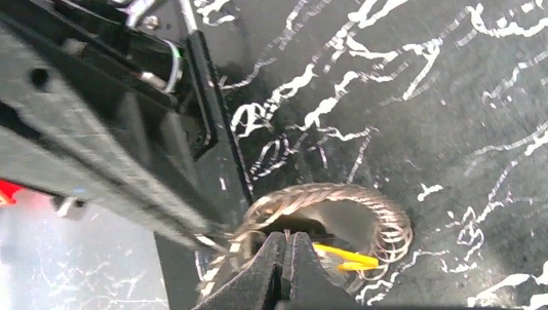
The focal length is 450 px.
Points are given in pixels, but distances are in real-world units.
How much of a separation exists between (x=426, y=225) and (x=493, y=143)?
0.060 meters

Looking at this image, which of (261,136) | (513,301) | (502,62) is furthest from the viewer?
(261,136)

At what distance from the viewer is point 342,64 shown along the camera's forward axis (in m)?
0.321

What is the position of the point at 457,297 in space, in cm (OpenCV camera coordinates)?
(10.3, 7.9, 23.6)

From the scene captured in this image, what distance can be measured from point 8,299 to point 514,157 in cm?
68.9

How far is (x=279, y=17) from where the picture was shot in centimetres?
37.4

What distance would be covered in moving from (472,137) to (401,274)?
0.091 m

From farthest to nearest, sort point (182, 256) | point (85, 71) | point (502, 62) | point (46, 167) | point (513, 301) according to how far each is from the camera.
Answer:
point (182, 256) → point (502, 62) → point (513, 301) → point (85, 71) → point (46, 167)

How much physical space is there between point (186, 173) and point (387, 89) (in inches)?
6.36

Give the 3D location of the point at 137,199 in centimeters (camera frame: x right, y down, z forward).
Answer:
(-4.9, 1.6, 16.2)

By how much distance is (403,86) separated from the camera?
0.933 feet

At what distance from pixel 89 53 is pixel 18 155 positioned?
0.177 feet

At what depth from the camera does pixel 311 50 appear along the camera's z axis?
344 mm

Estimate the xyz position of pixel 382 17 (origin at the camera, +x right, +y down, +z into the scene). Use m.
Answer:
(0.075, -0.093, 0.306)

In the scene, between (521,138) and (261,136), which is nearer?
(521,138)

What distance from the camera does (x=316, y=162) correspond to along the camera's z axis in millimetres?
320

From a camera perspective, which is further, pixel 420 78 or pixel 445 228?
pixel 420 78

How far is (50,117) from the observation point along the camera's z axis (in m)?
0.159

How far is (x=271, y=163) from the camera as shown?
34.9 centimetres

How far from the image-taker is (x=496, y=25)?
0.252m

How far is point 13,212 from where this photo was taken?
2.229ft

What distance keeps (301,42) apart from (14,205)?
542 mm
